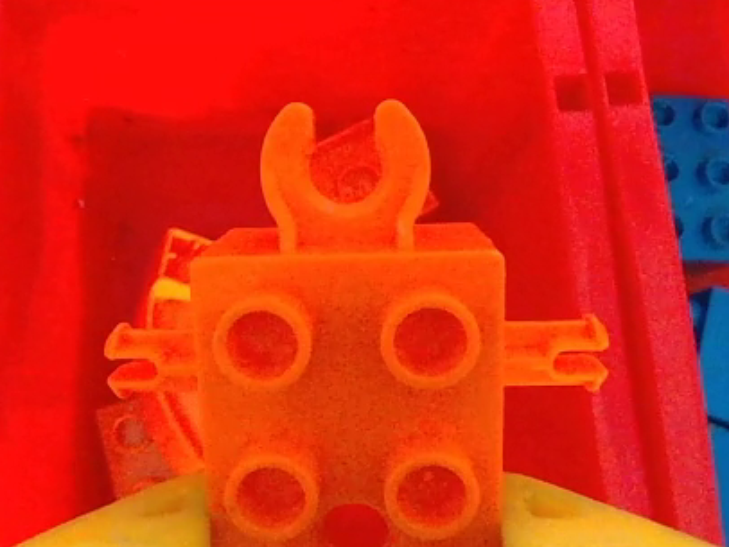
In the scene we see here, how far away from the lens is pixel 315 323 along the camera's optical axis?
7.1 centimetres

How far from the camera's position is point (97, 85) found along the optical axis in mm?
161

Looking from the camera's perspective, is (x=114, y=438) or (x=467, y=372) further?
(x=114, y=438)

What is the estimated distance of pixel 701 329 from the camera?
0.176m

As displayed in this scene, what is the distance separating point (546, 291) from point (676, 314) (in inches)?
0.95

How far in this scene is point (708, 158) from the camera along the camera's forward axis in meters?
0.193

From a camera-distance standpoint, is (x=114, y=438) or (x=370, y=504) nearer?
(x=370, y=504)

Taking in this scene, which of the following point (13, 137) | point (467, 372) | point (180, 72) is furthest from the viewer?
point (180, 72)

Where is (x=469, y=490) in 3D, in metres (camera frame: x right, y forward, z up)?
(0.011, 0.073, -0.022)

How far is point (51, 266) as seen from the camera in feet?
0.481

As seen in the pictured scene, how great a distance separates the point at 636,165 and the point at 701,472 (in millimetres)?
55

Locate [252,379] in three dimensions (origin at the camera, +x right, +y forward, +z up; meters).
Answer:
(-0.011, 0.070, -0.010)

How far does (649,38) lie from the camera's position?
162 mm

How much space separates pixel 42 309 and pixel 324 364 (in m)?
0.092

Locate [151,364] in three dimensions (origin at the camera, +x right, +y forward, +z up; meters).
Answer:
(-0.024, 0.081, -0.010)

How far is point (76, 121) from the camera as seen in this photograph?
0.165 meters

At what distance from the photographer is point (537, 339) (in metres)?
0.079

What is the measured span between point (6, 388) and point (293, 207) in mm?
80

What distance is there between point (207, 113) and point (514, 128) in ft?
0.274

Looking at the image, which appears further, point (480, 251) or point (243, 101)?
point (243, 101)

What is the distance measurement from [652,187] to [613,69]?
2.4 centimetres

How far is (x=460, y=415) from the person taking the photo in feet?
0.240

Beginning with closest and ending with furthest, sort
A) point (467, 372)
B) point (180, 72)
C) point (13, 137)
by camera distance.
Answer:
point (467, 372)
point (13, 137)
point (180, 72)
